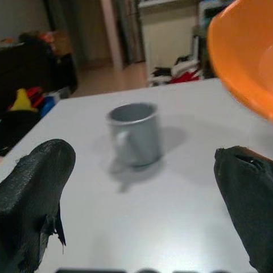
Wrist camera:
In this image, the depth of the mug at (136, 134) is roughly 32.7 cm.
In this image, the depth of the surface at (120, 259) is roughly 23.3 cm.
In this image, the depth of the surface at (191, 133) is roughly 42.6 cm.
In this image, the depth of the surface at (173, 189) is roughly 30.9 cm.
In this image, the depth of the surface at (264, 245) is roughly 7.2 cm.
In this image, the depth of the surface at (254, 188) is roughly 7.4 cm.
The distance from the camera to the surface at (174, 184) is 31.7 cm.
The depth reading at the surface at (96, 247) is 24.8 cm.
